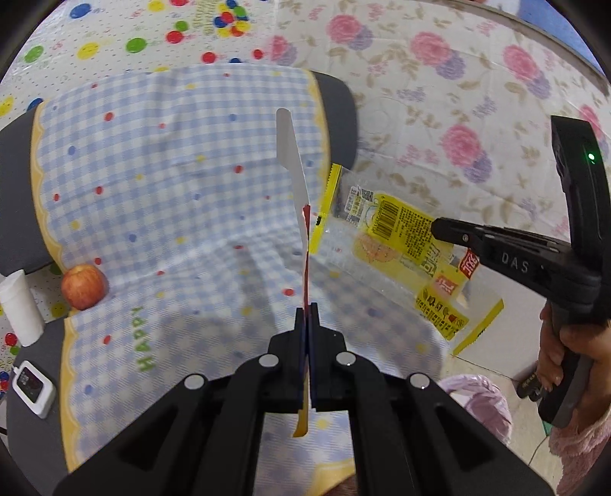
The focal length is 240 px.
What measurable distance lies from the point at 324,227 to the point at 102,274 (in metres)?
0.37

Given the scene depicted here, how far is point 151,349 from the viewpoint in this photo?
0.21m

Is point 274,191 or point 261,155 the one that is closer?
point 261,155

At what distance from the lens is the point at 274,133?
40.3 centimetres

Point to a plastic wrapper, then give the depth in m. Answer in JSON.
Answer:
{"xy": [397, 248], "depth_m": 0.217}

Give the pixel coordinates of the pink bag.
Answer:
(481, 405)

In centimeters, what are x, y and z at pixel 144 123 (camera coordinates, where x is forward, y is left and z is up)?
(25.1, 24.3, 20.3)

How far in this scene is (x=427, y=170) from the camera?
0.53 meters

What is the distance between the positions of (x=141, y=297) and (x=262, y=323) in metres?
0.19

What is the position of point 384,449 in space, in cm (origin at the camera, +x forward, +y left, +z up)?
(4.0, -1.9, -4.6)

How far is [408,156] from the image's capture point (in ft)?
1.78

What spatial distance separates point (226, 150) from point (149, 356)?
0.33 meters

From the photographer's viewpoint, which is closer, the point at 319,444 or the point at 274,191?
the point at 319,444

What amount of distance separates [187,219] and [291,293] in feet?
0.74

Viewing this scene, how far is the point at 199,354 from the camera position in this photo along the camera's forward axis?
0.21 m

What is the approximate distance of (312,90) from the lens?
420 millimetres

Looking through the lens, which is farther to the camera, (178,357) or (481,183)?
(481,183)

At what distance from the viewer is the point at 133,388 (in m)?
0.17

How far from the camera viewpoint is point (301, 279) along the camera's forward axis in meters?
0.34
